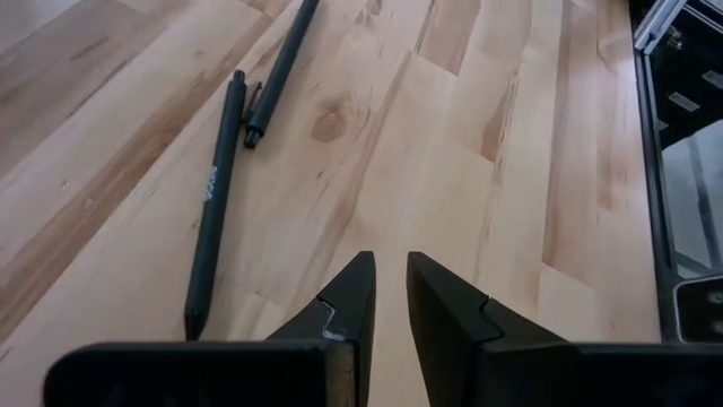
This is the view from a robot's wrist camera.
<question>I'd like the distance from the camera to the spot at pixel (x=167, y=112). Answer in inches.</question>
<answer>7.5</answer>
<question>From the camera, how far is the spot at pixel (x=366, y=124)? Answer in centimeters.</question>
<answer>23.2</answer>
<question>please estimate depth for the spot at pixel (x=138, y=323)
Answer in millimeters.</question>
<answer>147</answer>
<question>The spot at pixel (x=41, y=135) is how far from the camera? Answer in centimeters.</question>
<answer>16.6</answer>
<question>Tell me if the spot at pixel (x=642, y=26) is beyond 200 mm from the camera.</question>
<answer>Yes</answer>
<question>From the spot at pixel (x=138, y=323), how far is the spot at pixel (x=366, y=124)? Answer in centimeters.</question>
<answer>16.0</answer>
